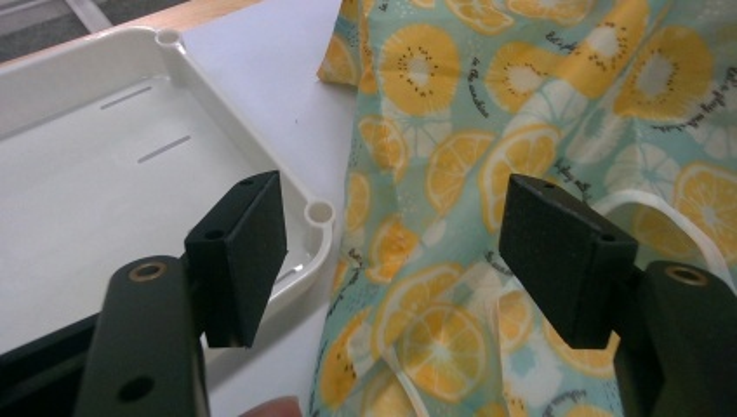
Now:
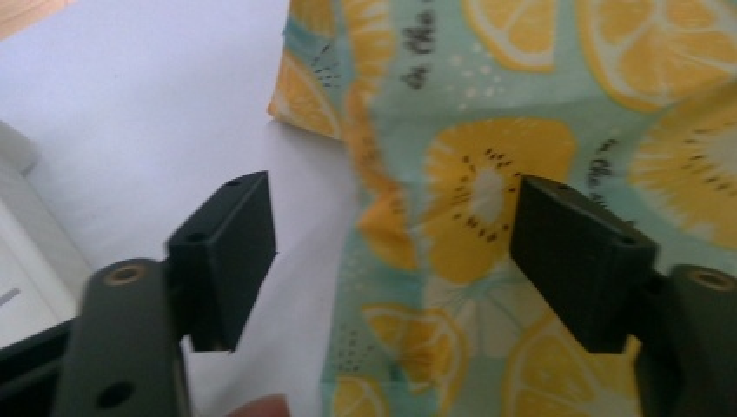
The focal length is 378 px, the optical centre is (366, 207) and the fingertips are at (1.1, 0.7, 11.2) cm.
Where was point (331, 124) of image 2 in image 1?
[351, 70]
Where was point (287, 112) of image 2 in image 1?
[329, 69]
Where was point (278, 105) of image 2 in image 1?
[324, 66]
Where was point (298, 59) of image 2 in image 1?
[339, 36]
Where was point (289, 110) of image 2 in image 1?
[330, 67]
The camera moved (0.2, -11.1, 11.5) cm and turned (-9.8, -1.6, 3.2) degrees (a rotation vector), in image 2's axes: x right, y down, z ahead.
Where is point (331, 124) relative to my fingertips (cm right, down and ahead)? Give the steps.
In image 1: (351, 70)
Lens distortion: small
With the camera's turn undone = (351, 70) rotated by (9.8, 1.6, -3.2) degrees = (351, -8)
Shift in y = -8 - 124 = -132 px
Pixels from centre = -8 - 207 = -215 px
Depth = (focal length * move down - pixels from centre * move ahead) / shift = (378 * (-11.1) - (-215) * 11.5) / (-132) = (-4195.8 - (-2472.5)) / (-132) = -1723.3 / (-132) = 13.1 cm
Right of the camera = (x - centre x) * depth / focal length = (331 - 366) * 13.1 / 378 = -1.2 cm
Down from the camera = (y - centre y) * depth / focal length = (124 - 207) * 13.1 / 378 = -2.9 cm
Offset = (right, down, depth) - fingertips = (-1.2, -2.9, 13.1) - (1.1, 0.7, 11.2) = (-2.3, -3.6, 1.9) cm
Between the fingers? no
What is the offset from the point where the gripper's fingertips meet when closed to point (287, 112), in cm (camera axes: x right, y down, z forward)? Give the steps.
In image 1: (329, 69)
Lens distortion: small
With the camera's turn undone = (329, 69) rotated by (9.8, 1.6, -3.2) degrees = (327, -7)
Shift in y = -7 - 112 = -119 px
Pixels from centre = -7 - 207 = -214 px
Depth = (focal length * move down - pixels from centre * move ahead) / shift = (378 * (-11.1) - (-214) * 11.5) / (-119) = (-4195.8 - (-2461)) / (-119) = -1734.8 / (-119) = 14.6 cm
Right of the camera = (x - centre x) * depth / focal length = (287 - 366) * 14.6 / 378 = -3.1 cm
Down from the camera = (y - centre y) * depth / focal length = (112 - 207) * 14.6 / 378 = -3.7 cm
Offset = (right, down, depth) - fingertips = (-3.1, -3.7, 14.6) - (1.1, 0.7, 11.2) = (-4.2, -4.4, 3.4) cm
Between the fingers? no
